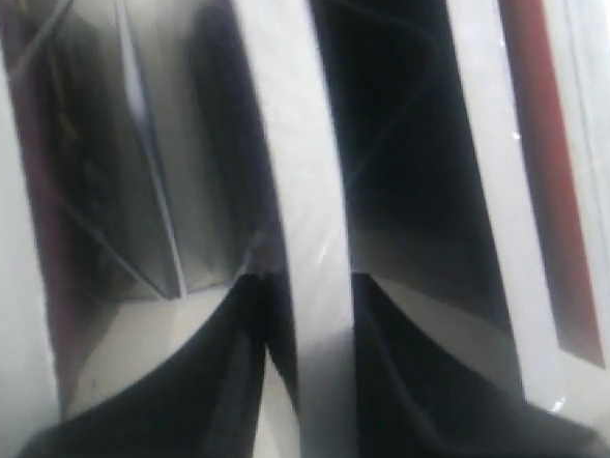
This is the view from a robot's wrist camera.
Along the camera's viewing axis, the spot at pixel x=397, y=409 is 3.1 inches out.
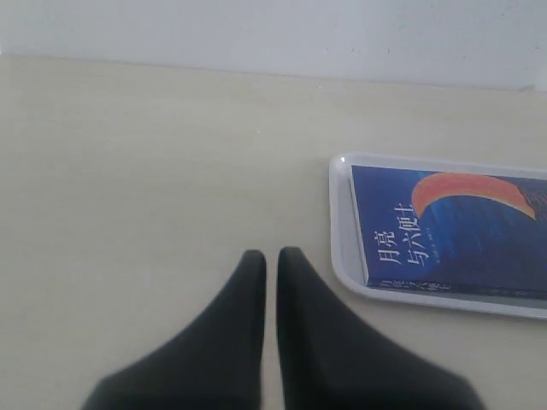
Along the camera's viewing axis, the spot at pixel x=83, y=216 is 15.3 inches out.
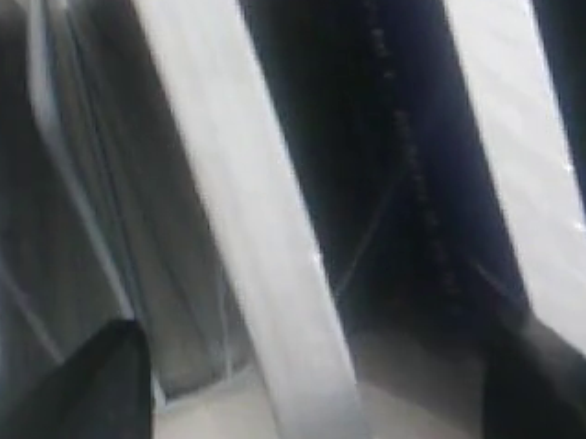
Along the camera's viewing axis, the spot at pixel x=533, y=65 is 4.4 inches out.
